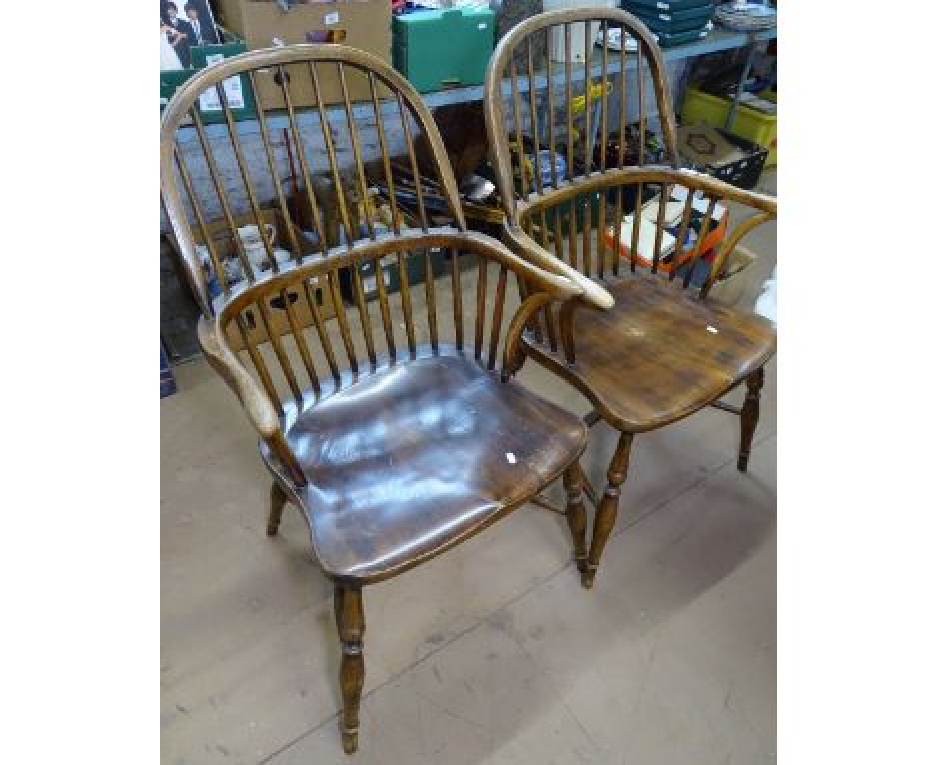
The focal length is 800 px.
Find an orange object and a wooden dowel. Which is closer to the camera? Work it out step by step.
Orange object: pixel (683, 255), depth: about 210.2 cm
Wooden dowel: pixel (247, 181), depth: about 126.6 cm
Compare the depths: 126.6 < 210.2
Closer to the camera: wooden dowel
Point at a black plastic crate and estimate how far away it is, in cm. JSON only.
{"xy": [739, 167], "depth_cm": 265.3}
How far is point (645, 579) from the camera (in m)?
1.598
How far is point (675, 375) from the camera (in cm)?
142.7
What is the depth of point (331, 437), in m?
1.330
